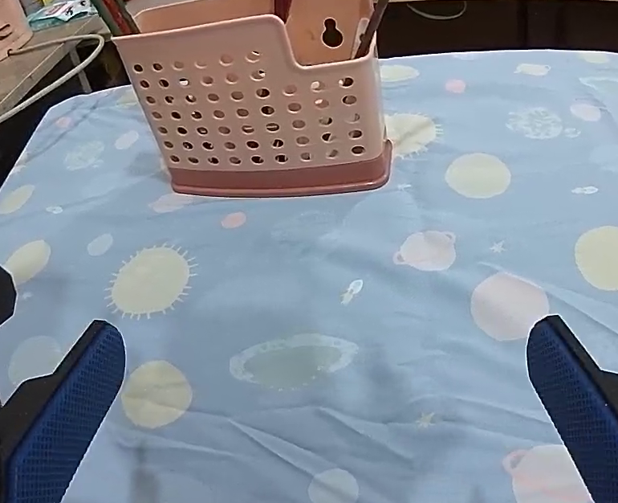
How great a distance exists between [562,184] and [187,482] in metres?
0.321

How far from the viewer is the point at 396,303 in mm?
299

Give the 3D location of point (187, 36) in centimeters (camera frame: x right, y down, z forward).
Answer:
(-8.2, -14.0, 30.0)

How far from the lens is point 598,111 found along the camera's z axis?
38.8 centimetres

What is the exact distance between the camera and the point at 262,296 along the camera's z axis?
1.058 ft

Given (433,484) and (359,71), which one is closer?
(433,484)

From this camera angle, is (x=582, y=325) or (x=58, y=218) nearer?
(x=582, y=325)

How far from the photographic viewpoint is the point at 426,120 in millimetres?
420

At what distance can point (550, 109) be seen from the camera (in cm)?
40.1

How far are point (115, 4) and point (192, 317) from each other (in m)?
0.236

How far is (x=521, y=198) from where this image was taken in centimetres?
33.6

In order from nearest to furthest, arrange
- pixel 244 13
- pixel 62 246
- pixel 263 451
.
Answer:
1. pixel 263 451
2. pixel 244 13
3. pixel 62 246

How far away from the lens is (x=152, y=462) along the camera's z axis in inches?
10.03

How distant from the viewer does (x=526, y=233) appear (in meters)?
0.314

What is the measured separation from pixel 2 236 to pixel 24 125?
0.298 metres

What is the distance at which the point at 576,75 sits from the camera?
43.6 cm

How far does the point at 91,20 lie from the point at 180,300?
22.84 inches

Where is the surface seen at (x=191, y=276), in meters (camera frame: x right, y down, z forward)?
(-0.083, 0.018, 0.347)

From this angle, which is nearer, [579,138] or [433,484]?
[433,484]

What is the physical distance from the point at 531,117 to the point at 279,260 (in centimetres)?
25.6

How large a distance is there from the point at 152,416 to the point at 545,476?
0.217 metres

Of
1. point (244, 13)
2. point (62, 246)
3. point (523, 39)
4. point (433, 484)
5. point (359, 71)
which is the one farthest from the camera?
point (523, 39)

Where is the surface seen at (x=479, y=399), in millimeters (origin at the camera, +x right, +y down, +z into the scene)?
(89, 80, 245)
